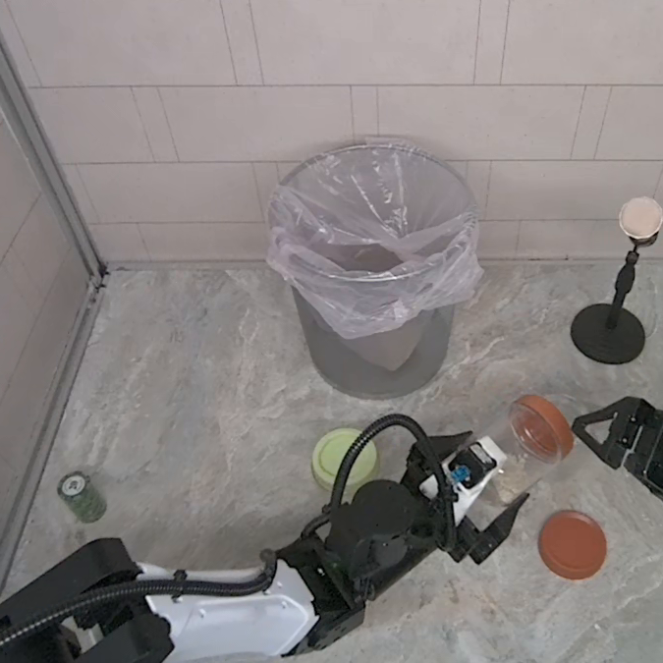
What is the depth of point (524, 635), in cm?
84.3
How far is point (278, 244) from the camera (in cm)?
86.6
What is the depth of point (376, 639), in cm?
83.8
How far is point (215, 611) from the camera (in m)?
0.514
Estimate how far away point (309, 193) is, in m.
0.967
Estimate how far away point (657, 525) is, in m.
0.930
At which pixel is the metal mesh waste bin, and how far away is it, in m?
(335, 357), 1.073 m
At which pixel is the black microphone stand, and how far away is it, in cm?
(592, 323), 114.9 cm
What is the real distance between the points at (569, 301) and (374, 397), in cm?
36.9
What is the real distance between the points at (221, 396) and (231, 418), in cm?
4.4
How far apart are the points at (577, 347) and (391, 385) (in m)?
0.295
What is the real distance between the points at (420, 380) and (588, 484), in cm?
28.2
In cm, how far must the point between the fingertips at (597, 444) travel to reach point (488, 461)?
14.3
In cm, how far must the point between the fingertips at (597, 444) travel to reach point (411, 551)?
22.2
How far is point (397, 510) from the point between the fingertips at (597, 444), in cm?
24.1
